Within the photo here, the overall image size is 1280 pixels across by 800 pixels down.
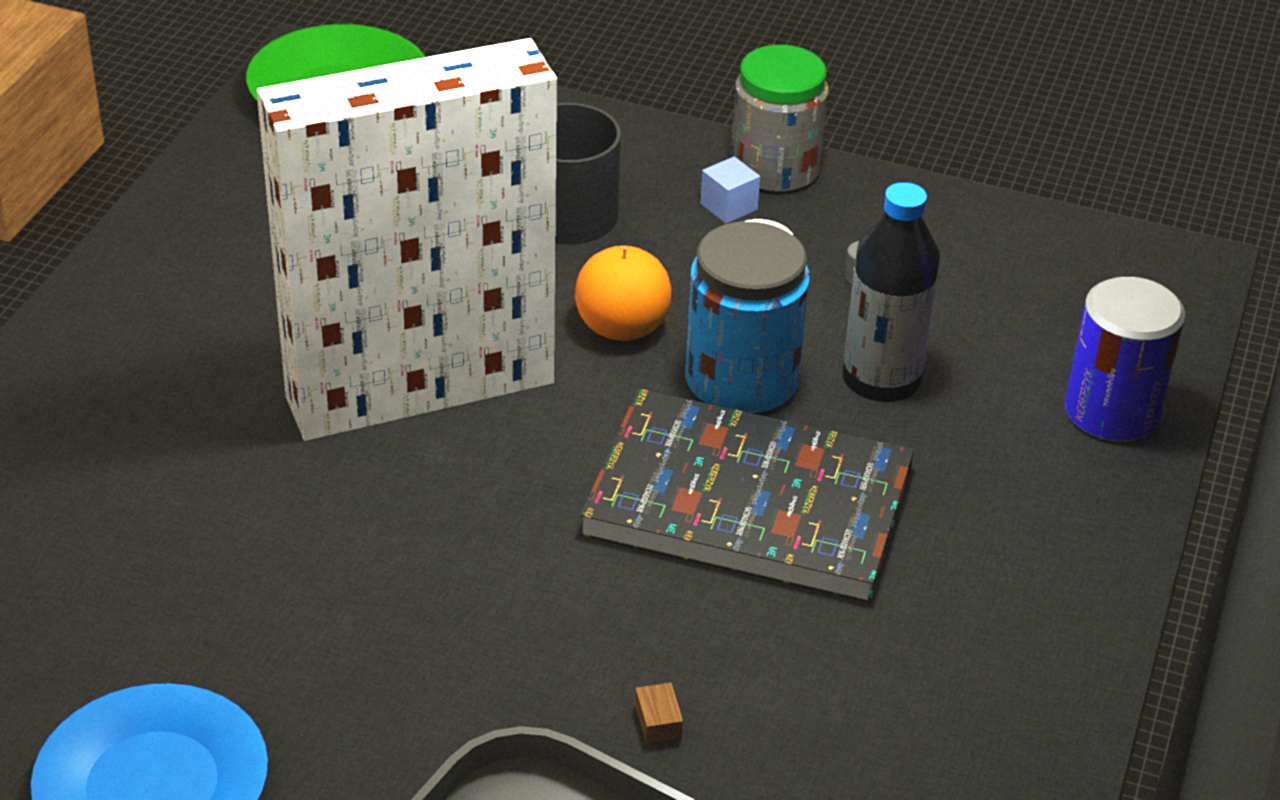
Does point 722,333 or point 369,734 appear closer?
point 369,734

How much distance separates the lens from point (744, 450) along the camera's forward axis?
1.710 meters

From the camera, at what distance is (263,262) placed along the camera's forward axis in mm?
1895

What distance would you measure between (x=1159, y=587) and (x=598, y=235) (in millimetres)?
571

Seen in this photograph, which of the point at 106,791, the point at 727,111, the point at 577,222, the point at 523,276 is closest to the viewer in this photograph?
the point at 106,791

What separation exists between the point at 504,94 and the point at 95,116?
213.1 centimetres

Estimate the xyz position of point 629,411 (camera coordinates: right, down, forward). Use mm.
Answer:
(-8, 9, 1739)

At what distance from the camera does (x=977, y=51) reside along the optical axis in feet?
12.822

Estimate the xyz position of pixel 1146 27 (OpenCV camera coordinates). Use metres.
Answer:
(0.885, -0.651, 3.984)

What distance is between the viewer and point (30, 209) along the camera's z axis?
3.455 m

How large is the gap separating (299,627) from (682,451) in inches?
12.50

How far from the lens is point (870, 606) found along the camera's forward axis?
5.318ft

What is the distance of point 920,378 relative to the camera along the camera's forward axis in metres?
1.795

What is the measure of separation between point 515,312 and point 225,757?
422 millimetres

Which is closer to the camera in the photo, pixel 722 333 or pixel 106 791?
pixel 106 791

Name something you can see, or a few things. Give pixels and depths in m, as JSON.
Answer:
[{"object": "bottle", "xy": [892, 300], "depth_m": 1.720}, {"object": "jar", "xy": [747, 317], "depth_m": 1.700}]

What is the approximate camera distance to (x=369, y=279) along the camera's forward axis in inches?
65.18

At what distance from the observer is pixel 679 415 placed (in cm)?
173.7
